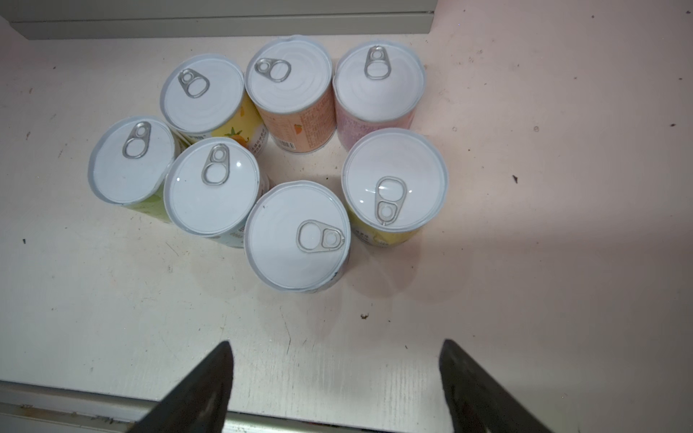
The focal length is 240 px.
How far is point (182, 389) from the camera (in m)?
0.070
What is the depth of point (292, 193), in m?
0.176
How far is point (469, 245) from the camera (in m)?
0.216
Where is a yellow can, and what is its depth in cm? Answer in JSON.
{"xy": [208, 107], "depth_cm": 20.3}
